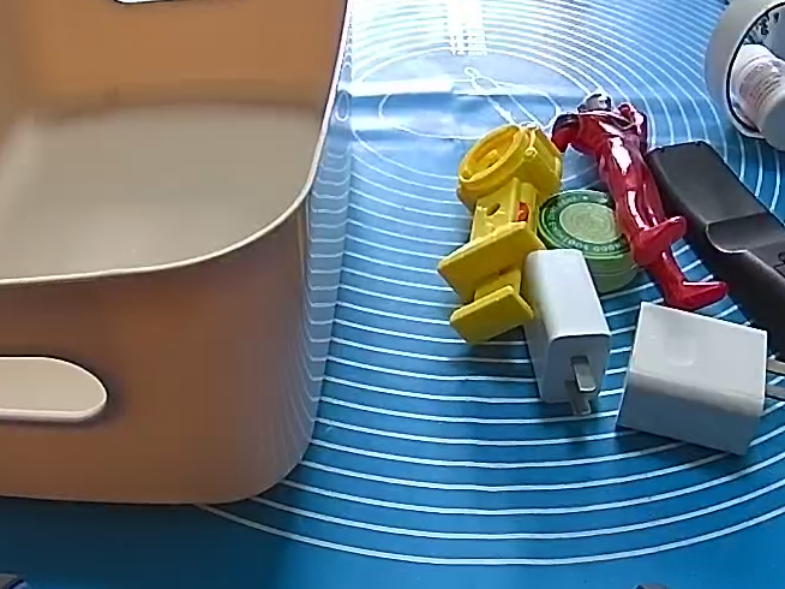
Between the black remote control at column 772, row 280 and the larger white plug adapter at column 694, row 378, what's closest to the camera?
Should be the larger white plug adapter.
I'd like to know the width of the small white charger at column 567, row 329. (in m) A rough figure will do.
roughly 0.03 m
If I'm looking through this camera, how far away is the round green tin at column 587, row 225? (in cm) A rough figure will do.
It's 36 cm away.
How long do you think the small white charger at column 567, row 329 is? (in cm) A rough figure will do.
Somewhere around 6 cm.
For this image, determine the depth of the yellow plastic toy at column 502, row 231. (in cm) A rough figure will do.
The yellow plastic toy at column 502, row 231 sits about 34 cm away.
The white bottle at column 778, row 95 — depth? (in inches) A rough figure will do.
Roughly 16 in from the viewpoint.
